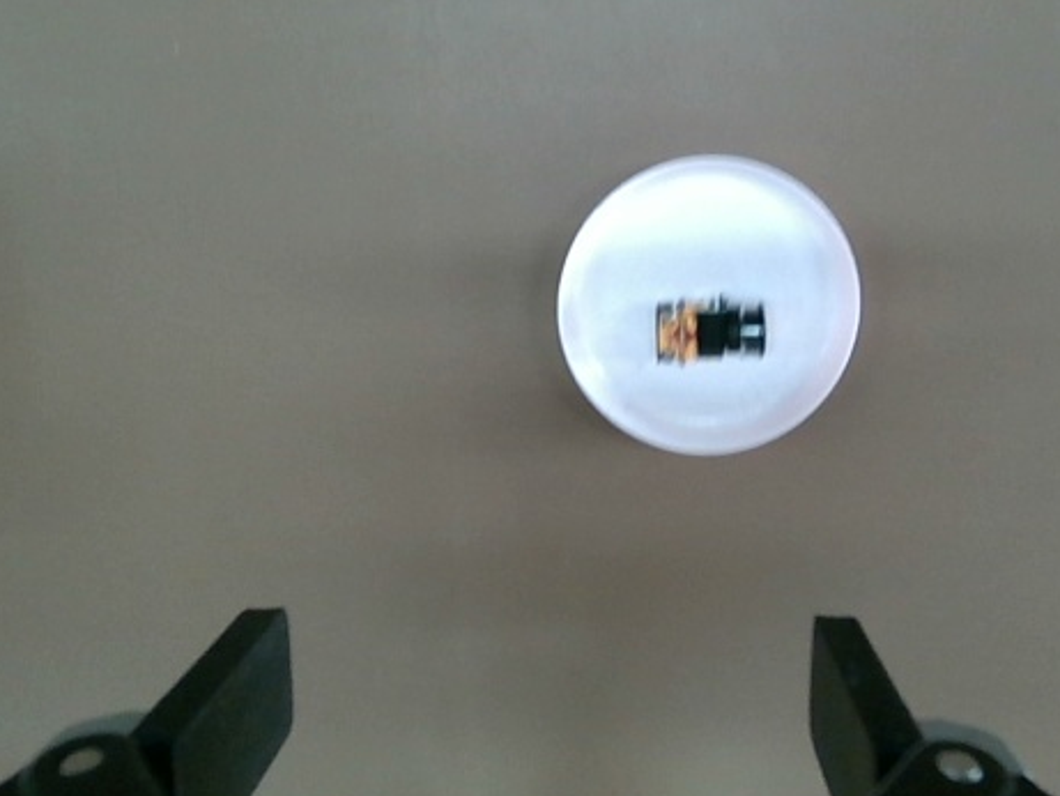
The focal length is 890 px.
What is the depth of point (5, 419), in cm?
59.3
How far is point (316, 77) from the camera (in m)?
0.54
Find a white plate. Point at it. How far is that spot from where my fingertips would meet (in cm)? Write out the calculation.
Where the fingertips would meet: pixel (558, 638), depth ≈ 16.4 cm
White plate: pixel (700, 228), depth ≈ 55.1 cm
Forward = object depth - fingertip depth = 55.1 - 16.4 = 38.7 cm
Right of the fingertips ≈ 6.2 cm
Down from the fingertips ≈ -11.3 cm
Total distance = √(forward² + right² + down²) = √(38.7² + 6.2² + (-11.3)²) = 40.8 cm
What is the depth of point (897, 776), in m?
0.11
